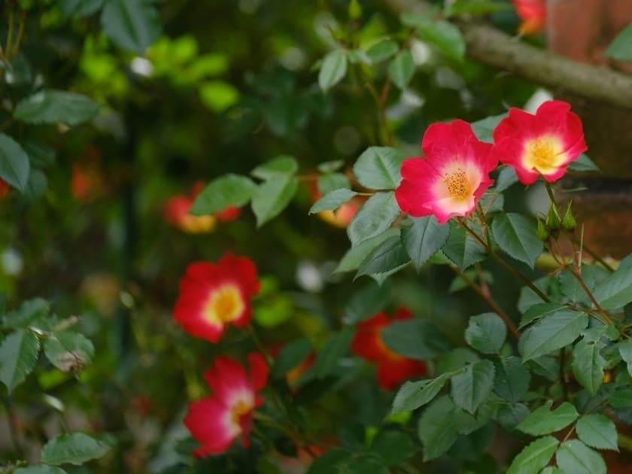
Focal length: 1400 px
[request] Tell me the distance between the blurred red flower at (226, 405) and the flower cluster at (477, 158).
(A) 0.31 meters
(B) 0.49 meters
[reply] (A)
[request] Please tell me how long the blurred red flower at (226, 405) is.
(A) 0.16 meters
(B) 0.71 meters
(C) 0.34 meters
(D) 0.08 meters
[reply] (D)
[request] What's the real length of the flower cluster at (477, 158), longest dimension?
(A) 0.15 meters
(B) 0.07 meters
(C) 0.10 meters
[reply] (C)
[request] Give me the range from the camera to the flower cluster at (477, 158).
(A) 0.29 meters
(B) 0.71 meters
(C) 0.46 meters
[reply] (B)
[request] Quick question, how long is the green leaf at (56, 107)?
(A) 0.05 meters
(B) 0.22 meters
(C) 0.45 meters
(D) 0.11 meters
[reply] (A)
